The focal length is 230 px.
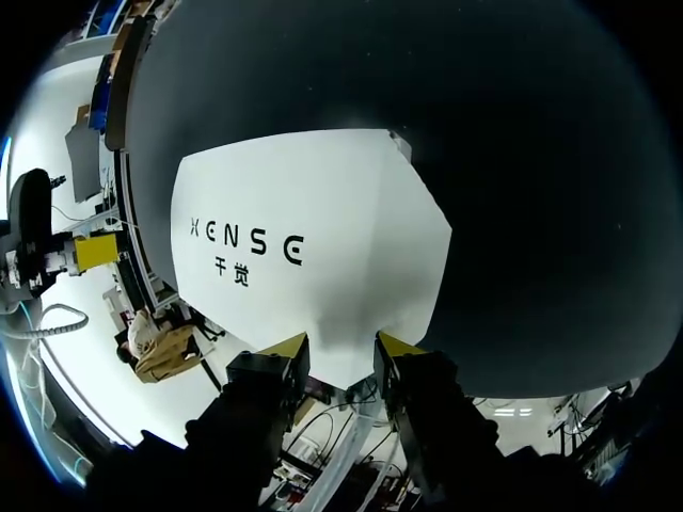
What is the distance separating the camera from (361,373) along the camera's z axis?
0.122 metres

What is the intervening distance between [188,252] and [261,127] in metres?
0.132

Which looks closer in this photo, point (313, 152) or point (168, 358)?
point (313, 152)

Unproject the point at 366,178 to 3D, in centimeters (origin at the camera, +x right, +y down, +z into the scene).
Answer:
(1.0, -3.5, 9.7)

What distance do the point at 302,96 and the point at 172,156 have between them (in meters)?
0.253

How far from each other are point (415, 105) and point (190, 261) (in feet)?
0.726

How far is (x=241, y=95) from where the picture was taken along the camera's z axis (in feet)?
0.504

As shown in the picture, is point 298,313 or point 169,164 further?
point 169,164

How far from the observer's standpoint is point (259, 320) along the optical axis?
5.68 inches

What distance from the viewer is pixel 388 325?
0.113 meters

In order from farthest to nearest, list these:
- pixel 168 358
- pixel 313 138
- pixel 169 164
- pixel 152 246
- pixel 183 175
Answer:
pixel 168 358
pixel 152 246
pixel 169 164
pixel 183 175
pixel 313 138

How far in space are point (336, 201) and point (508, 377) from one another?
7.66 inches

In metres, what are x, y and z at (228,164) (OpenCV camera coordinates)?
(-0.082, -0.066, 0.136)

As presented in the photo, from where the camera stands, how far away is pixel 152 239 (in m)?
0.386

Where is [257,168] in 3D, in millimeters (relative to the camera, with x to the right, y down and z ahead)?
(-53, -55, 124)

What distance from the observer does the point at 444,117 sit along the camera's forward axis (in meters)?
0.102

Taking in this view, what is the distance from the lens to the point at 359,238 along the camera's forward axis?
104 millimetres

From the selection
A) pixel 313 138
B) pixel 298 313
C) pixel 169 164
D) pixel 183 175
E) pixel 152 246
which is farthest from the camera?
pixel 152 246

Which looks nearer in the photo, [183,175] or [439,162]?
[439,162]

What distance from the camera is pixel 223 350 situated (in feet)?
7.710

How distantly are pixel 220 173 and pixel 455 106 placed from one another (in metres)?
0.164

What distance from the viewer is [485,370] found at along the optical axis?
5.55 inches
